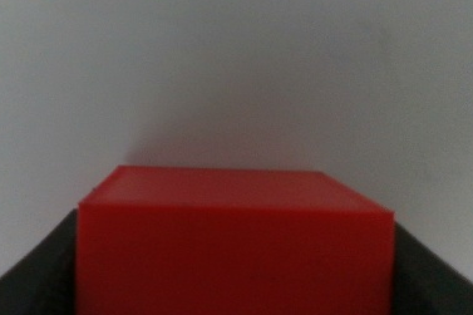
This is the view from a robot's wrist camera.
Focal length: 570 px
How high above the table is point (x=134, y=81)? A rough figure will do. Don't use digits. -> Zero centimetres
